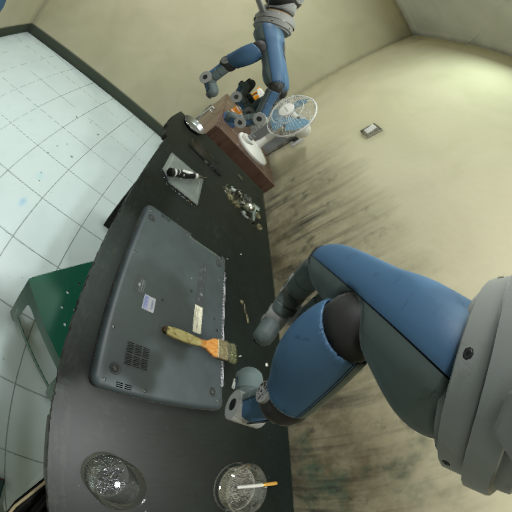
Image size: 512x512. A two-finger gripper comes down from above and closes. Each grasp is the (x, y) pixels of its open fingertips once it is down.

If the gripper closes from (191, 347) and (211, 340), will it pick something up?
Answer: No

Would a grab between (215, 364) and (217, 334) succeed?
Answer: Yes

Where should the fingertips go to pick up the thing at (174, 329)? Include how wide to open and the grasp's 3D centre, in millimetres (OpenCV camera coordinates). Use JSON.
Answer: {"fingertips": [[200, 355], [201, 332]], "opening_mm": 42, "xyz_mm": [-93, 150, 378]}

